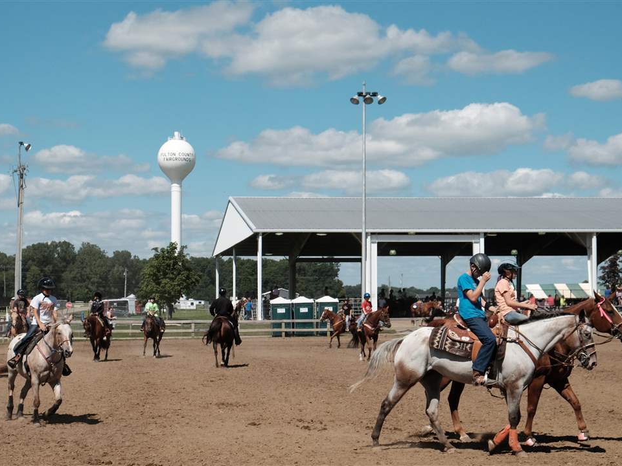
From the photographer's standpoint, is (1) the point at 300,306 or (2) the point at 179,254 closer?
(1) the point at 300,306

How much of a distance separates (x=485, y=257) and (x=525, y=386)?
176 centimetres

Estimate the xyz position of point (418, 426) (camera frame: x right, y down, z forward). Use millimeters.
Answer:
(1646, 2978, 12654)

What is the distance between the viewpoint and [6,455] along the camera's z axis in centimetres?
1076

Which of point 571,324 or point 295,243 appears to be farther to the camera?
point 295,243

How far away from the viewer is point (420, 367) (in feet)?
35.2

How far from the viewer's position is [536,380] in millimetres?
11183

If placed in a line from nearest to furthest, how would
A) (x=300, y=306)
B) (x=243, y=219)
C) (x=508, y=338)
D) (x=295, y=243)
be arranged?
(x=508, y=338), (x=300, y=306), (x=243, y=219), (x=295, y=243)

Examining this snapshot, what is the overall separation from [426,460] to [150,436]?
429 cm

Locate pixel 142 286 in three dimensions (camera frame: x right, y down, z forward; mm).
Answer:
(-14085, 4462, 68835)

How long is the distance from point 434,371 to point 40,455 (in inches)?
208

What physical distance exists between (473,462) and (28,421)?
7651mm

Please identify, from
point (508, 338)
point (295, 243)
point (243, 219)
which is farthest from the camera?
point (295, 243)

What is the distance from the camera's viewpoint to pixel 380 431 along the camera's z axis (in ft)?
37.5

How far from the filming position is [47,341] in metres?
13.5

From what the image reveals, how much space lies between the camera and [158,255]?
66.5m

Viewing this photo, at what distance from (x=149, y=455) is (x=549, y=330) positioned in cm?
548

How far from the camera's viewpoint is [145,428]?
1283 centimetres

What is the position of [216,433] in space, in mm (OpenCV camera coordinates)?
(-1412, 2983, 12268)

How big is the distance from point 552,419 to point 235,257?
45952 mm

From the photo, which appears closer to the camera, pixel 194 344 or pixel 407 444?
pixel 407 444

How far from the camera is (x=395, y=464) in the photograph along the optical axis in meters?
9.73

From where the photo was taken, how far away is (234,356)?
26.7 meters
